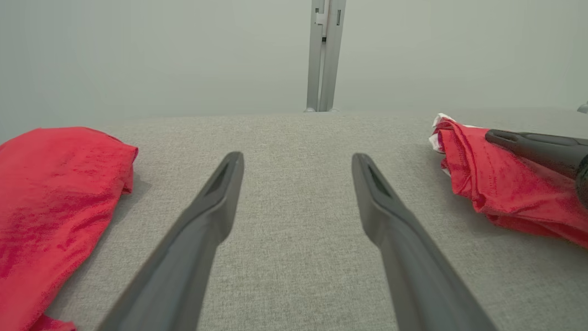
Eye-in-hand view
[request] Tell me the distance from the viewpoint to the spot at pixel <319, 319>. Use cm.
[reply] 18.7 centimeters
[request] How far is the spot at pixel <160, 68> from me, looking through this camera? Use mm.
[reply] 654 millimeters
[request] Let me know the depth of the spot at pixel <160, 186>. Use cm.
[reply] 28.0 centimeters
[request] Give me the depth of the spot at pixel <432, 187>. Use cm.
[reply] 29.1 centimeters
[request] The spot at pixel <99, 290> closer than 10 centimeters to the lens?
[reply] no
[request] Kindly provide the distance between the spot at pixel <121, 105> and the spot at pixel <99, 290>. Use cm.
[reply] 64.3 centimeters
